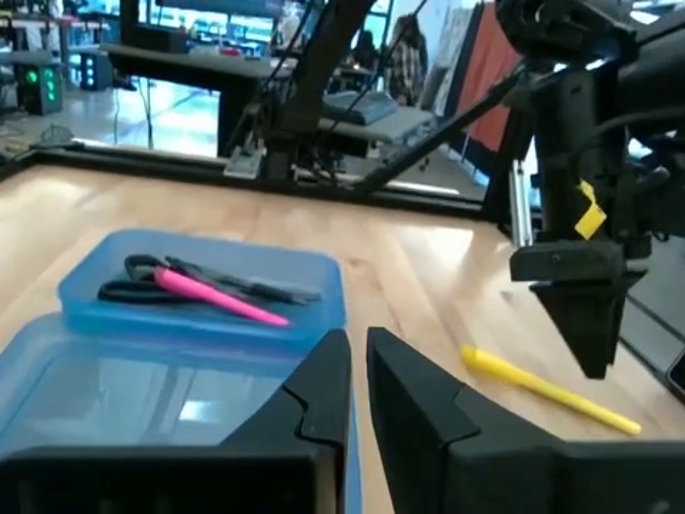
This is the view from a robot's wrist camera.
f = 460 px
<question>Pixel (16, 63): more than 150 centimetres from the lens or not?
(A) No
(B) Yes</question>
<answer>B</answer>
